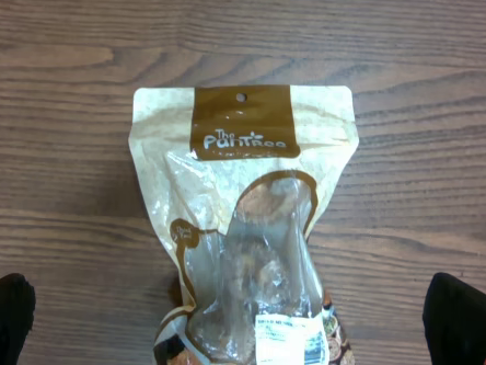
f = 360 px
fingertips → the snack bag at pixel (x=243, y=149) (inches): 5.5
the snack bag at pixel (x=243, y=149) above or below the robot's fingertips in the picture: above
